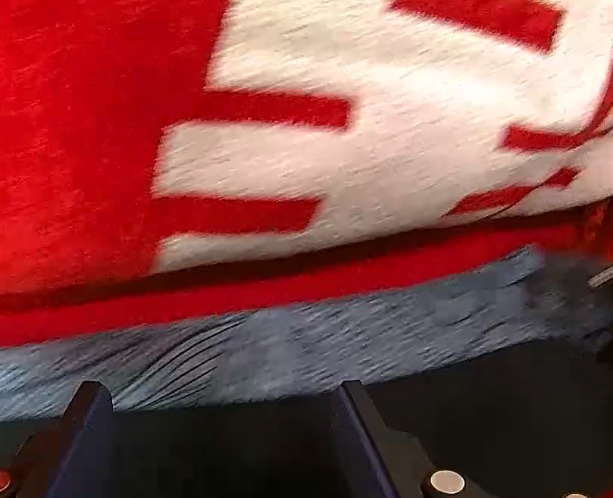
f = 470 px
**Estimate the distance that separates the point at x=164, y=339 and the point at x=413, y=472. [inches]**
Roughly 5.3 inches.

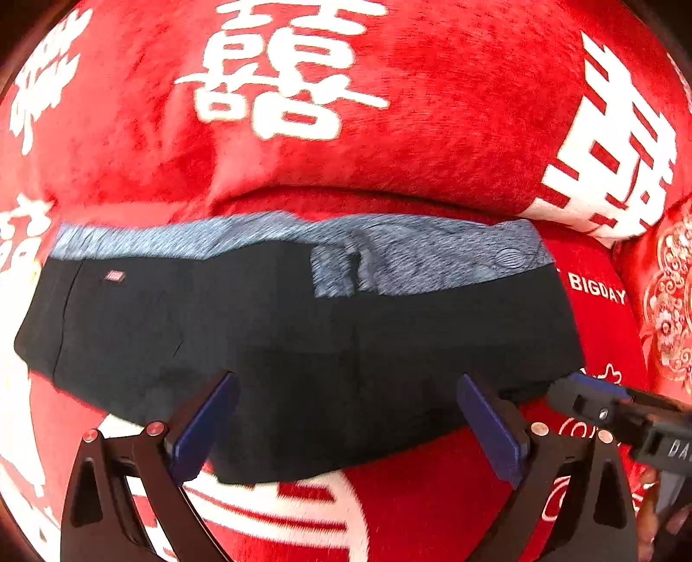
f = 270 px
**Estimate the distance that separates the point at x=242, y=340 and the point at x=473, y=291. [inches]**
Roughly 6.9 inches.

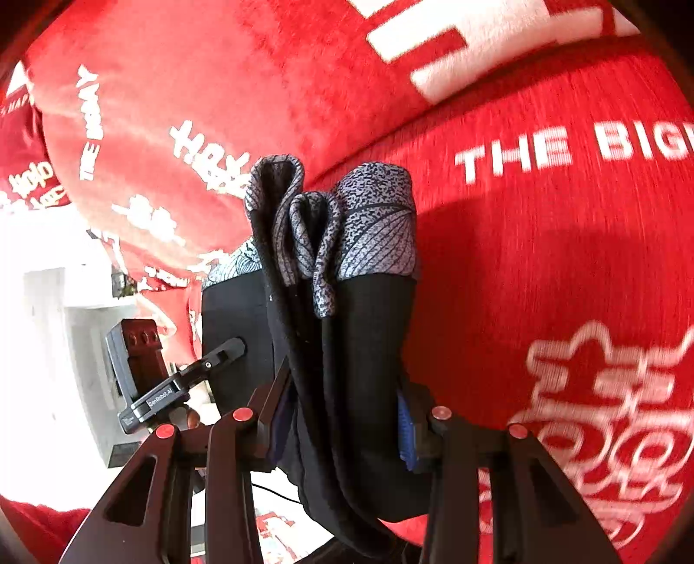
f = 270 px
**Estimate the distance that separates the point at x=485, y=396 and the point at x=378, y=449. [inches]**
Roughly 4.8 inches.

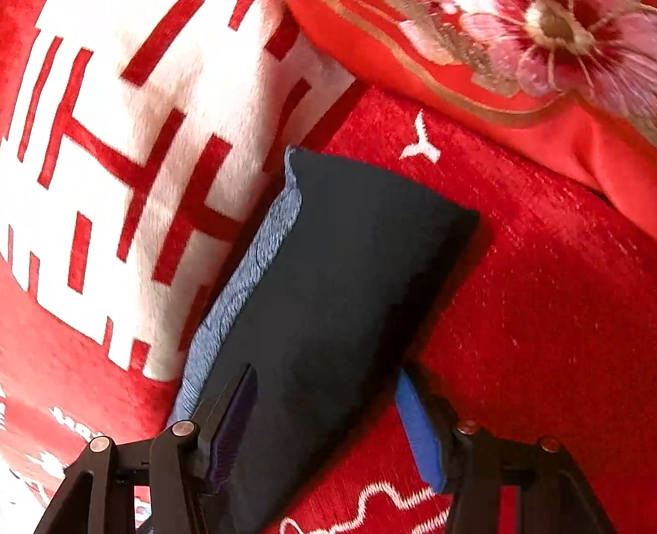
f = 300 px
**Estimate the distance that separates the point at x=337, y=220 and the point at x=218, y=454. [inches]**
Roughly 5.0 inches.

